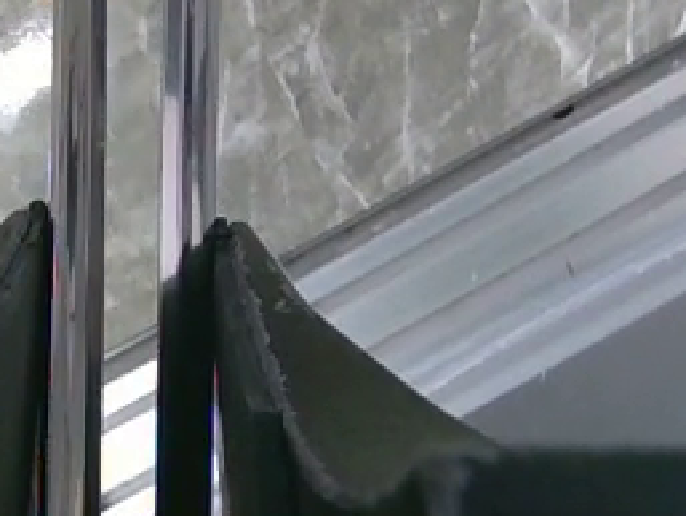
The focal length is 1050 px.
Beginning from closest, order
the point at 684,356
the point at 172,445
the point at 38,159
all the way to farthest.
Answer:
the point at 172,445 → the point at 38,159 → the point at 684,356

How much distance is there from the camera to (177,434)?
130 millimetres

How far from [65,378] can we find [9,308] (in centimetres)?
3.7

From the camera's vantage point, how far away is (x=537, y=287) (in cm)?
42.1

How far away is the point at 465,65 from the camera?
37.3cm

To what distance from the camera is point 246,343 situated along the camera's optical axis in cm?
9.8

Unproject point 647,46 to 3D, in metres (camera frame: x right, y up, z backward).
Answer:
(0.110, 0.077, -0.394)

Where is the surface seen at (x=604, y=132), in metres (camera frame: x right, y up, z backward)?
(0.095, 0.047, -0.402)

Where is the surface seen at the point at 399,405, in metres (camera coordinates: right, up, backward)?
(0.004, -0.011, -0.086)

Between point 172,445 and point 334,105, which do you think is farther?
point 334,105

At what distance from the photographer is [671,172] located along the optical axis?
1.374ft

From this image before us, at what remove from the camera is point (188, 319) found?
131mm

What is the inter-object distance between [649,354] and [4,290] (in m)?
0.38

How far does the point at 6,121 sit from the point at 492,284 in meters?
0.19

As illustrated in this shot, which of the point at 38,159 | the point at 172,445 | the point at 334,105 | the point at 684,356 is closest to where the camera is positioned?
the point at 172,445

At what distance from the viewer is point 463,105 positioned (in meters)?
0.38

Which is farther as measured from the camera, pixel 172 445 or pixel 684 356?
pixel 684 356

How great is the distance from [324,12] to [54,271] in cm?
23.0

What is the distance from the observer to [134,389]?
38.1 centimetres

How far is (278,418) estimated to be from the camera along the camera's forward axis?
81 millimetres

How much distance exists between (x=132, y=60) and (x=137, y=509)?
0.17 meters

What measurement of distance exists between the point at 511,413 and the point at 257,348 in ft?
1.17
